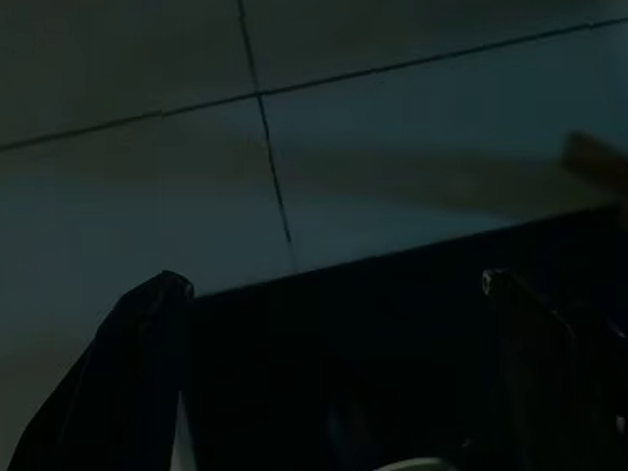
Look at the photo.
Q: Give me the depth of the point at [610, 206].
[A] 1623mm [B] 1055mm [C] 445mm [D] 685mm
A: D
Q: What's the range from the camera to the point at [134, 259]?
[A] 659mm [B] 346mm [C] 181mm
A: A
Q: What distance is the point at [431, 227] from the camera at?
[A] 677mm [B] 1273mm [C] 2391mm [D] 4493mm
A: A
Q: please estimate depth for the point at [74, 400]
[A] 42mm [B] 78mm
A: B
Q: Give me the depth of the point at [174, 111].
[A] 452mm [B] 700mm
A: B
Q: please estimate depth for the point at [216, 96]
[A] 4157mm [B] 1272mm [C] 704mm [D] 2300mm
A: C
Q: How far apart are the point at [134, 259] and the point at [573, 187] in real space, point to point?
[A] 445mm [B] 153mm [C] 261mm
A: A
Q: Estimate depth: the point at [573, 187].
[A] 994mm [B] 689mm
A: B
